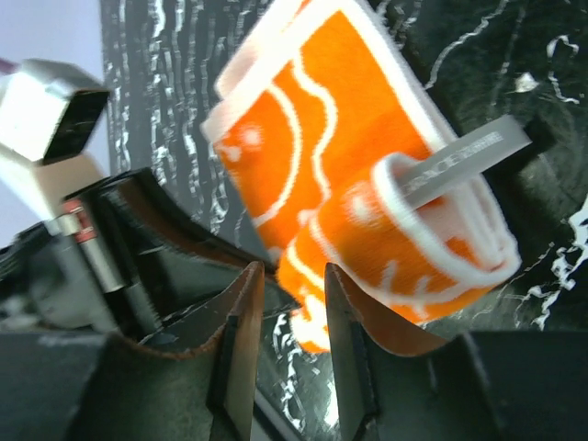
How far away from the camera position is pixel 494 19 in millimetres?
132

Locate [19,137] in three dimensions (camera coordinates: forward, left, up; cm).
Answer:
(16.1, 12.6, 4.0)

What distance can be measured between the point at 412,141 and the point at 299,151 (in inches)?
2.70

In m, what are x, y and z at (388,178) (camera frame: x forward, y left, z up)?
(0.134, -0.034, 0.017)

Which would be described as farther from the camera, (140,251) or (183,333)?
(140,251)

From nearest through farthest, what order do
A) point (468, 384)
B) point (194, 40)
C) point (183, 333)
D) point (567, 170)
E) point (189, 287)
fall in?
point (468, 384) < point (183, 333) < point (567, 170) < point (189, 287) < point (194, 40)

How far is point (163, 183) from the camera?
1.369ft

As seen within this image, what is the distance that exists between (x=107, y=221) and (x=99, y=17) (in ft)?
1.664

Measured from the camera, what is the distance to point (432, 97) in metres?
0.155

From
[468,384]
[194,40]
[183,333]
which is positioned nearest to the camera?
[468,384]

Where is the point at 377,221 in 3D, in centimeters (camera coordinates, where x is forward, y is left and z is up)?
(14.0, -3.1, 0.1)

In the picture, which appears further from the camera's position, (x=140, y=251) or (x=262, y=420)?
(x=262, y=420)

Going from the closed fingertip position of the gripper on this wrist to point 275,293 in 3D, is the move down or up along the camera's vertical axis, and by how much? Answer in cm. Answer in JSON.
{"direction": "down", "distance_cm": 2.1}

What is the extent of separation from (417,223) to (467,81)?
64 millimetres

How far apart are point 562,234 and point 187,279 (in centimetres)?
17.1

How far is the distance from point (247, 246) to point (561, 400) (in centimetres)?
27.1

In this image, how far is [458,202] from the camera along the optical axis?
13.6cm

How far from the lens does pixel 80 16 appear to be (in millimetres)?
535

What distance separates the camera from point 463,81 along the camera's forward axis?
0.144 m

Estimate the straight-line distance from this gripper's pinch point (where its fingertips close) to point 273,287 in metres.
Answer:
0.062

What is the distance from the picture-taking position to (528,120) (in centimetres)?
12.8

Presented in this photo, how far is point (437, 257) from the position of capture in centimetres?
12.9

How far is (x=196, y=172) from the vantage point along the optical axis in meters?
0.347

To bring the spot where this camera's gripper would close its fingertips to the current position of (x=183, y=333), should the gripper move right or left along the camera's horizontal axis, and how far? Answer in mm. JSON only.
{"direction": "left", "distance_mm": 23}

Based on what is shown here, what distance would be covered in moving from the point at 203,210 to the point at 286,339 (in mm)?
150

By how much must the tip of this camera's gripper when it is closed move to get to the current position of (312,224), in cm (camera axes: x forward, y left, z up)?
(2.1, -0.9, 1.9)

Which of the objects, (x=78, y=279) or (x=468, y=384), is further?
(x=78, y=279)
